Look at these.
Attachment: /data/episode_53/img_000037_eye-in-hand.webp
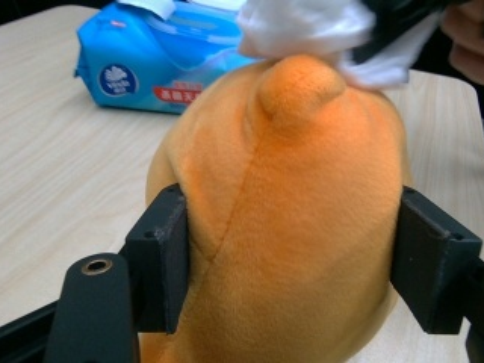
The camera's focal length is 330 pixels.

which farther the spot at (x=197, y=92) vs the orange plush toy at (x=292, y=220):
the spot at (x=197, y=92)
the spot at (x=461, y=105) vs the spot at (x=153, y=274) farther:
the spot at (x=461, y=105)
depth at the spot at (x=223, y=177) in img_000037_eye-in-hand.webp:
3.1 in
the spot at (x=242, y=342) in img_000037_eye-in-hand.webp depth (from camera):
3.0 in
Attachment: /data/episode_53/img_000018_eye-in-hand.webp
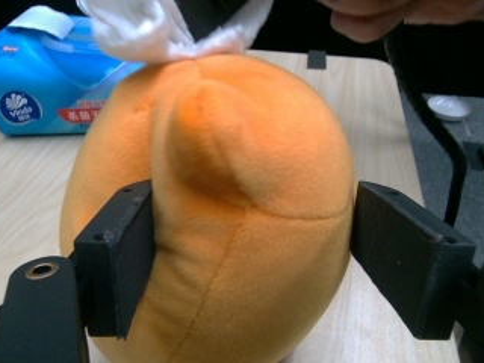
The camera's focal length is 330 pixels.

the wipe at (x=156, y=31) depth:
3.8 in
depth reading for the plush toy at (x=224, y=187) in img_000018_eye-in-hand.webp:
2.9 in
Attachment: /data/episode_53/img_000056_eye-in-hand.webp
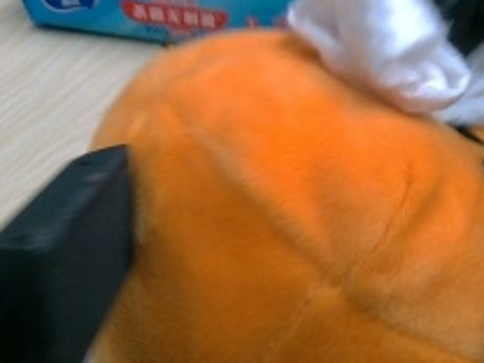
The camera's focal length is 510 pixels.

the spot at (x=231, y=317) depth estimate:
3.1 in
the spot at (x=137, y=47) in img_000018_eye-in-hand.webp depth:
3.9 in
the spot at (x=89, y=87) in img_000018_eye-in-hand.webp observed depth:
9.7 in
